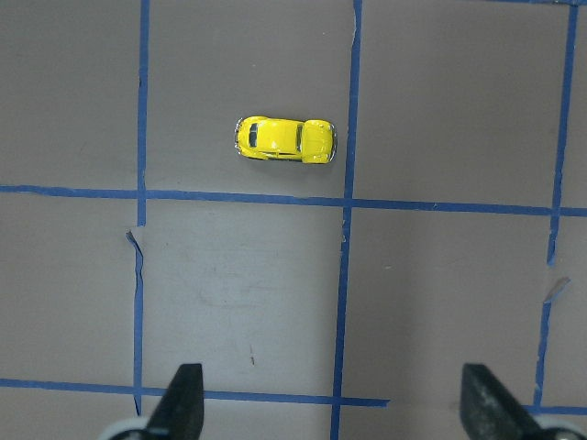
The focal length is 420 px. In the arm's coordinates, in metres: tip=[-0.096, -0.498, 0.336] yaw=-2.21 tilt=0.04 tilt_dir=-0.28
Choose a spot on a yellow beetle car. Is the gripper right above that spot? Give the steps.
Yellow beetle car: pixel (263, 137)
Spot straight below the gripper: (311, 251)
Error right in the image ~ -0.050 m
Error up in the image ~ 0.128 m
Image right, in the arm's axes = (cos(yaw), sin(yaw)) = (cos(-2.21), sin(-2.21)) = (-0.597, -0.803)
Image up, in the arm's axes = (-sin(yaw), cos(yaw)) = (0.803, -0.597)
Move = error right * image right + error up * image up = -0.050 * (-0.597, -0.803) + 0.128 * (0.803, -0.597) = (0.133, -0.036) m
New position = tip + move = (-0.096, -0.498) + (0.133, -0.036) = (0.037, -0.534) m
Length of the move = sqrt(0.133**2 + (-0.036)**2) = 0.138 m
Lined up (within 0.02 m)? 0.138 >= 0.02, so no
